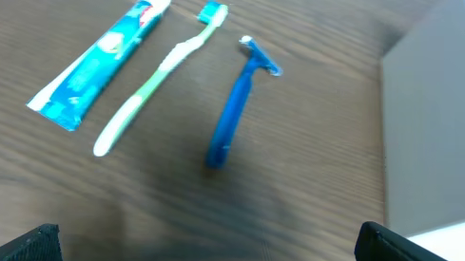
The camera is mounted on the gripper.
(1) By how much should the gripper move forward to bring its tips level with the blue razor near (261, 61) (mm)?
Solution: 198
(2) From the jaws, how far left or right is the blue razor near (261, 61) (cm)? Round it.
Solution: right 5
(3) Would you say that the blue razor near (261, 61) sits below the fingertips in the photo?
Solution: no
